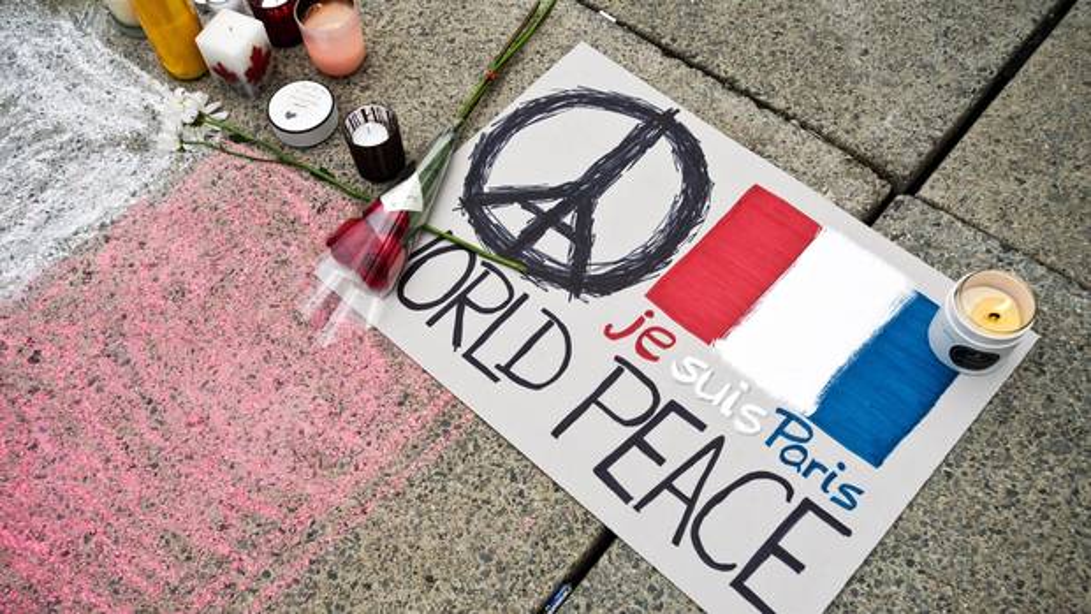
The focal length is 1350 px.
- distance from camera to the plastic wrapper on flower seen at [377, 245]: 114 centimetres
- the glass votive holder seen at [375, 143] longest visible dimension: 7 centimetres
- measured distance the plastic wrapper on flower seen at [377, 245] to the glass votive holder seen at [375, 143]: 10 centimetres
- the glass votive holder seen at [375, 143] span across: 5 centimetres
